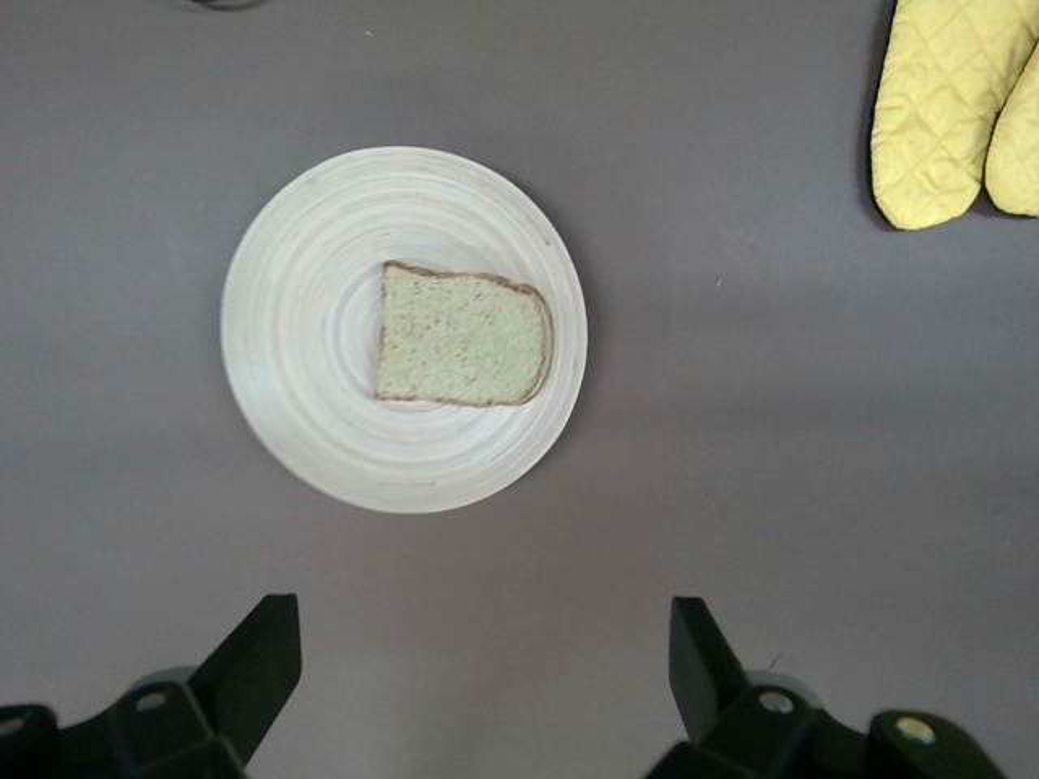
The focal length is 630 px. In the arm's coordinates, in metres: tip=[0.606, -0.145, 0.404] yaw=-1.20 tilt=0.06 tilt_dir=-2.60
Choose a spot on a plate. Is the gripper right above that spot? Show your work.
Plate: pixel (416, 206)
Spot straight below the gripper: (508, 406)
Offset right in the image ≈ -0.071 m
Offset up in the image ≈ 0.165 m
Image right, in the arm's axes = (cos(yaw), sin(yaw)) = (cos(-1.20), sin(-1.20)) = (0.362, -0.932)
Image up, in the arm's axes = (-sin(yaw), cos(yaw)) = (0.932, 0.362)
Move = offset right × image right + offset up × image up = -0.071 × (0.362, -0.932) + 0.165 × (0.932, 0.362) = (0.128, 0.126) m
Target = tip + move = (0.606, -0.145) + (0.128, 0.126) = (0.734, -0.019) m
Length of the move = √(0.128² + 0.126²) = 0.180 m
Lined up (within 0.02 m)? 0.180 ≥ 0.02, so no
